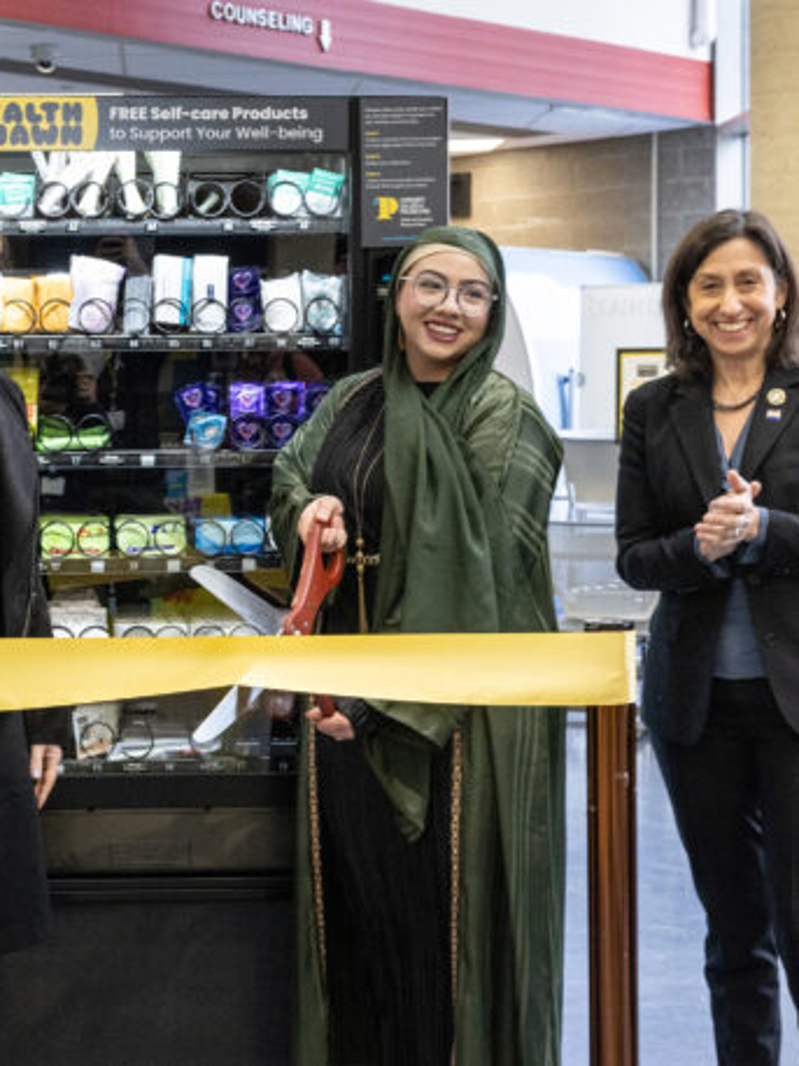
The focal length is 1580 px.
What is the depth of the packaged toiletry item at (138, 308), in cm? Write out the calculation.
Edge pixels: (138, 274), (136, 336)
True size: about 14.5 cm
Size in pixels = sqrt((138 - 136)^2 + (336 - 274)^2) = 62 px
Distance from the camera = focal length * true size / size in pixels = 1580 * 14.5 / 62 = 369.5 cm
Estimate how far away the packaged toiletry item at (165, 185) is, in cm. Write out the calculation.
Edge pixels: (163, 151), (163, 219)
True size: about 15.8 cm
Size in pixels = 219 - 151 = 68 px
Distance from the camera = focal length * true size / size in pixels = 1580 * 15.8 / 68 = 367.1 cm
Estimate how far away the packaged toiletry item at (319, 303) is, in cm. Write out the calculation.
Edge pixels: (321, 272), (321, 335)
True size: about 14.8 cm
Size in pixels = 335 - 272 = 63 px
Distance from the camera = focal length * true size / size in pixels = 1580 * 14.8 / 63 = 371.2 cm
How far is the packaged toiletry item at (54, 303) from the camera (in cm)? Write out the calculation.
Edge pixels: (53, 272), (55, 333)
True size: about 14.2 cm
Size in pixels = sqrt((55 - 53)^2 + (333 - 272)^2) = 61 px
Distance from the camera = focal length * true size / size in pixels = 1580 * 14.2 / 61 = 367.8 cm
